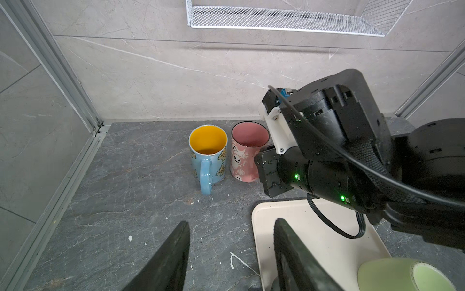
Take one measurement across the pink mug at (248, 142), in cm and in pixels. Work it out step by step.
Actual size ≈ 13.4 cm
Endpoints: (238, 179), (254, 122)
Size in the image = √((254 − 238)² + (179 − 122)²) = 59 px
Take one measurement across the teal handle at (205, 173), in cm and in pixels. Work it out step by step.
Actual size ≈ 7.2 cm
Endpoints: (205, 159), (205, 195)
Size in the image = 195 − 159 = 36 px
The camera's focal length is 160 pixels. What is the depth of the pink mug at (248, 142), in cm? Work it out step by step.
Distance from the camera = focal length × actual size / size in the image = 160 × 13.4 / 59 = 36.3 cm
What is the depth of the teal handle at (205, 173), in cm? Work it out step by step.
Distance from the camera = focal length × actual size / size in the image = 160 × 7.2 / 36 = 32.0 cm
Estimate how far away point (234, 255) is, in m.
0.316
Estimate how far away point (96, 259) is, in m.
0.297
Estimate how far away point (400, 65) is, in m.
0.552
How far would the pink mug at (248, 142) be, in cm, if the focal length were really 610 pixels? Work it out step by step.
Distance from the camera = focal length × actual size / size in the image = 610 × 13.4 / 59 = 138.5 cm
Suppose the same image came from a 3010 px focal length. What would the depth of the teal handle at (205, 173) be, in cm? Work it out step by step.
Distance from the camera = focal length × actual size / size in the image = 3010 × 7.2 / 36 = 602.0 cm
